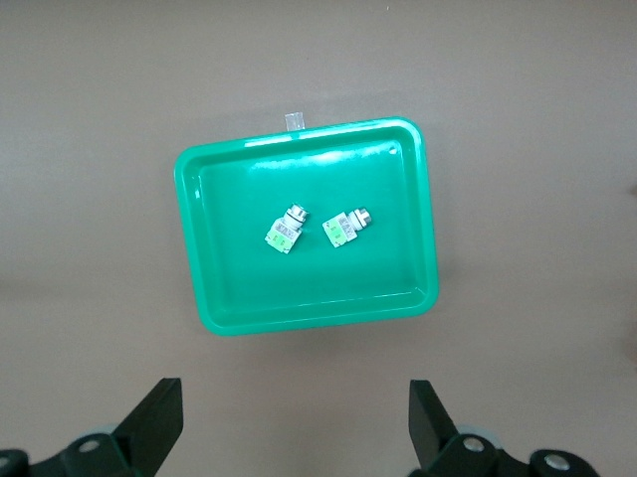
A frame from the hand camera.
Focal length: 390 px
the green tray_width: 330 millimetres.
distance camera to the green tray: 542 millimetres.
